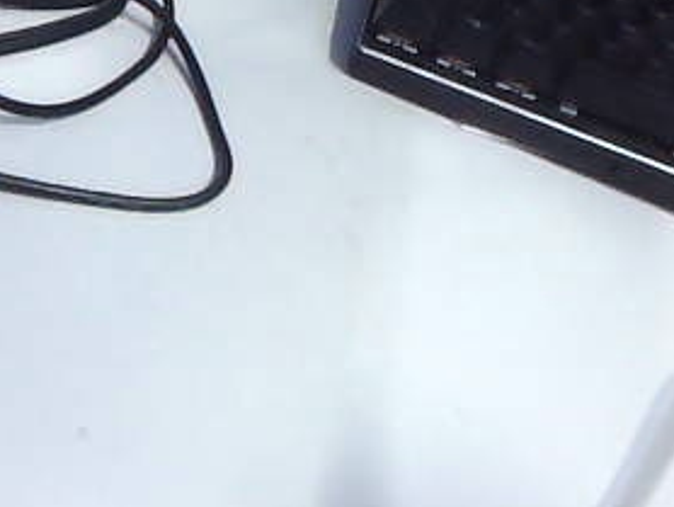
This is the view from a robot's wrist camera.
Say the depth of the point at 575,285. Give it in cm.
37.2 cm
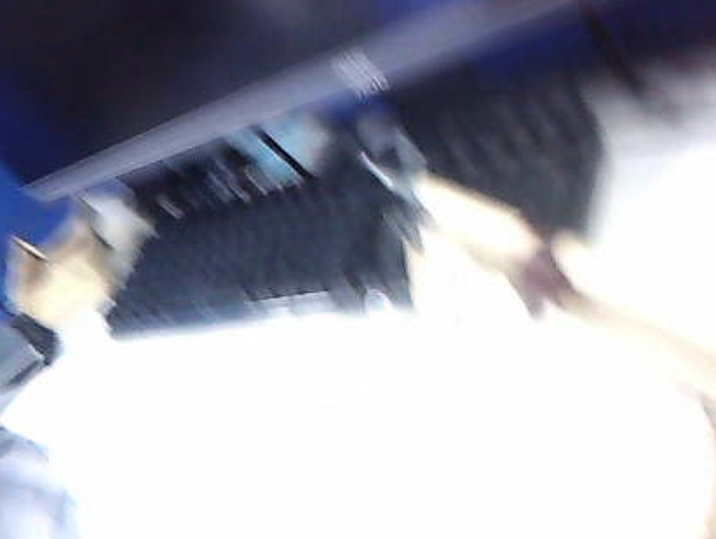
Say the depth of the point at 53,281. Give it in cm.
76.7 cm
